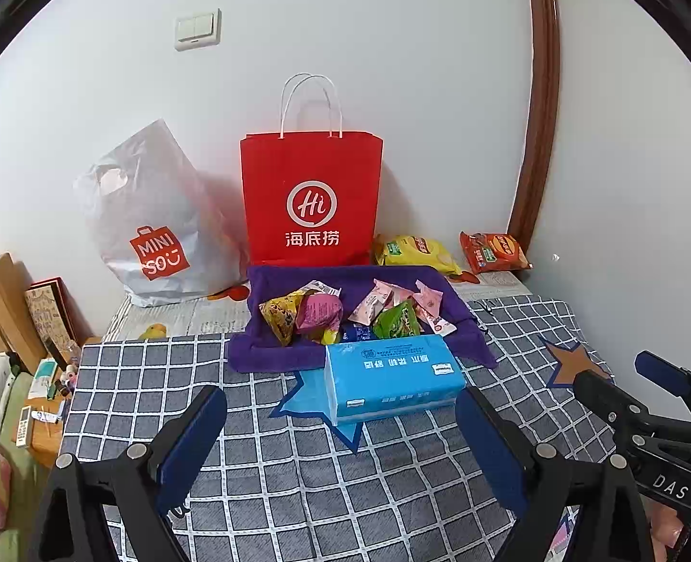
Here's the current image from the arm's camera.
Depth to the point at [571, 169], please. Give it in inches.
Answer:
20.8 inches
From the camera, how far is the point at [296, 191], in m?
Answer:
0.469 metres
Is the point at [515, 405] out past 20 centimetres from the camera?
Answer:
yes
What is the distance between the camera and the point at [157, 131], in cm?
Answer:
31.9 centimetres
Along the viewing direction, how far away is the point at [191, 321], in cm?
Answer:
44.7 centimetres
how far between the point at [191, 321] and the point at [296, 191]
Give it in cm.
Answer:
27.9 centimetres
